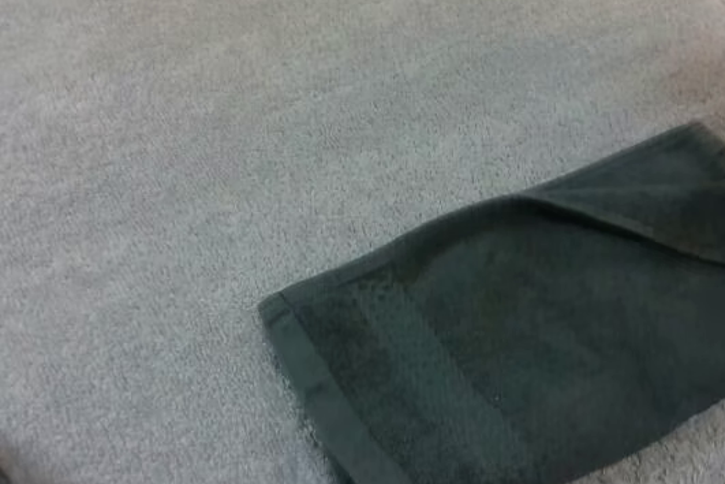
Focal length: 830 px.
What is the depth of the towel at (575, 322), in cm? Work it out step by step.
Real span ≈ 14.4 cm
Edge pixels: (517, 193), (635, 452)
Apparent span = √((635 - 517)² + (452 - 193)²) = 285 px
Depth = focal length × real span / apparent span = 830 × 14.4 / 285 = 41.9 cm
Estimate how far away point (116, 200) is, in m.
0.398
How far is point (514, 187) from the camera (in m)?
0.451
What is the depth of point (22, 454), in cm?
33.9
